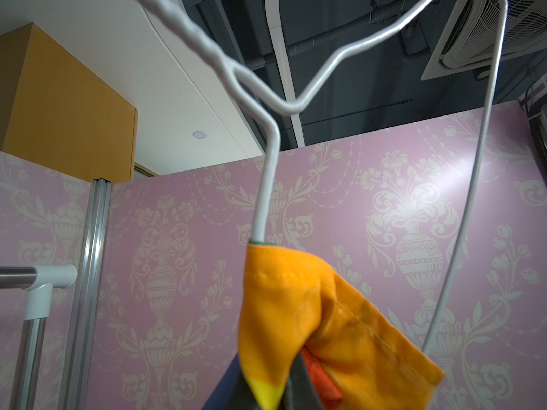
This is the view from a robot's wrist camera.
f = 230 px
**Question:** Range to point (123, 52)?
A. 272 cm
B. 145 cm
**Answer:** B

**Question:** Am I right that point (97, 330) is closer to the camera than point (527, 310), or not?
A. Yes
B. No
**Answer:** B

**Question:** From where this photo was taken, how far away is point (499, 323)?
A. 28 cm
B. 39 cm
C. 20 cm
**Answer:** B

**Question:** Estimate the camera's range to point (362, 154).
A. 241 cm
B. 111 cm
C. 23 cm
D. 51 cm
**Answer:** D

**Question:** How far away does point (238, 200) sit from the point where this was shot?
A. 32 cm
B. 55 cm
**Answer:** B

